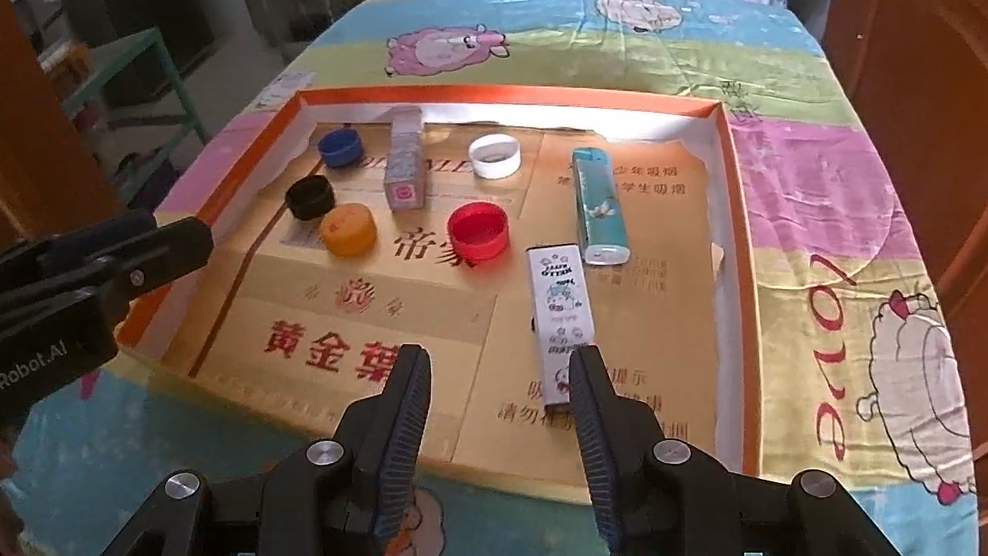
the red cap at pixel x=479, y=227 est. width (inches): 1.2
